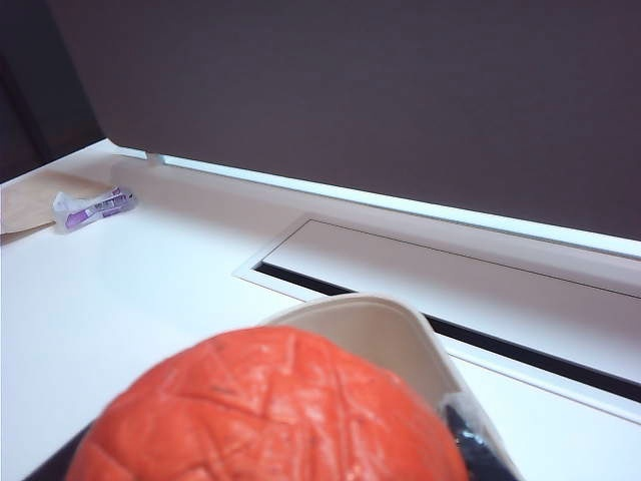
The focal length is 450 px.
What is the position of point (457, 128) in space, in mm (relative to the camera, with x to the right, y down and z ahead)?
(104, -87, 362)

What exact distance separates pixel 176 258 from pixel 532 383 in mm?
327

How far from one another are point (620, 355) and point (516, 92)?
0.185 meters

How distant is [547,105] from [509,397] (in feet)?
0.640

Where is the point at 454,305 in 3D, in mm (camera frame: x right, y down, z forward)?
(95, 49, 339)

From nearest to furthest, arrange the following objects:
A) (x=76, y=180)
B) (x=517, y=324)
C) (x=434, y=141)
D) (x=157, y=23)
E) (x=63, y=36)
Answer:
(x=517, y=324), (x=434, y=141), (x=157, y=23), (x=63, y=36), (x=76, y=180)

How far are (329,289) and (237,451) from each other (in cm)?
30.8

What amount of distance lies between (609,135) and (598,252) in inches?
4.21

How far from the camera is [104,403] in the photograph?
0.304 meters

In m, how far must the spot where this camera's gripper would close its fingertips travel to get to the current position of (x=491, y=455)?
0.041

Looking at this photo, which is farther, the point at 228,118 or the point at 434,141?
the point at 228,118

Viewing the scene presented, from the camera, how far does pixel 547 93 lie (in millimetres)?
310

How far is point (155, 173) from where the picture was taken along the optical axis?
2.098 ft

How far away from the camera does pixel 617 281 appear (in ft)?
1.105

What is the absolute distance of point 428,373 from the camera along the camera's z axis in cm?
25.1

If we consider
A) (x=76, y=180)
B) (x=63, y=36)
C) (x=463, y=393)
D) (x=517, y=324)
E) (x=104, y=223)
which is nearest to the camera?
(x=463, y=393)

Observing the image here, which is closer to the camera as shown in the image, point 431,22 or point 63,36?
point 431,22

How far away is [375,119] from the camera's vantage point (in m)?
0.401

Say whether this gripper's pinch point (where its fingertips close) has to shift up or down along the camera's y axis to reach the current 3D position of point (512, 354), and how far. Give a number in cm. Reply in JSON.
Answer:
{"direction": "down", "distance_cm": 3.7}

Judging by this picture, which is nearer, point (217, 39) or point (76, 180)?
point (217, 39)

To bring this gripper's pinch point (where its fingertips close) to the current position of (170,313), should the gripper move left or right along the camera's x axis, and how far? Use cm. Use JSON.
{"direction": "left", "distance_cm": 11.9}

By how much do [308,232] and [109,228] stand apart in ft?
0.774

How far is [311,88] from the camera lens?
420 millimetres

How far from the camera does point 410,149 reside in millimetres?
399

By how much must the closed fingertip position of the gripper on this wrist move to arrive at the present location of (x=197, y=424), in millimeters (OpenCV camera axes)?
(-11, -8, -25)

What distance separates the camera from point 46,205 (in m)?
0.586

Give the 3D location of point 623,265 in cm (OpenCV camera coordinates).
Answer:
(22.8, 2.0, 35.0)
